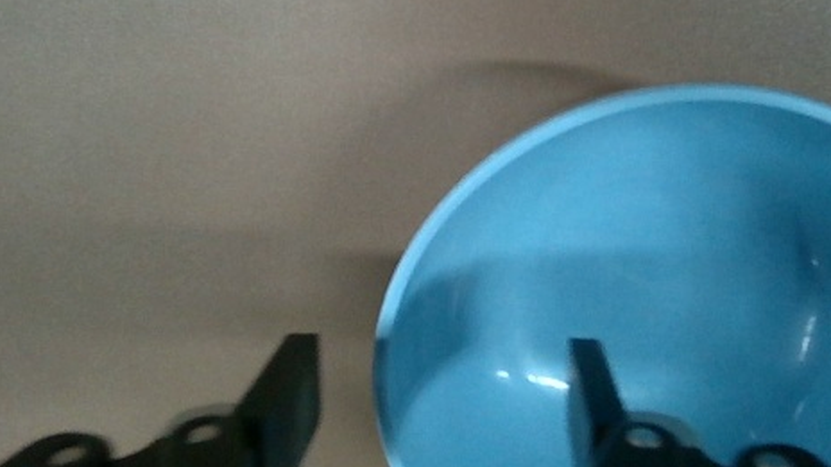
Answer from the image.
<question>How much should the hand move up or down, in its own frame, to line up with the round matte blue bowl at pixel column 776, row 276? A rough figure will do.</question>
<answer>Move 20 mm up.</answer>
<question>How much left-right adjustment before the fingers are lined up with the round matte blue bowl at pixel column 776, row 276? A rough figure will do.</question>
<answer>Looks like 90 mm to the right.</answer>
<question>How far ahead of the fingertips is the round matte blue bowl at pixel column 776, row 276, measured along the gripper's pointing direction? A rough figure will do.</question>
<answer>28 mm ahead.</answer>
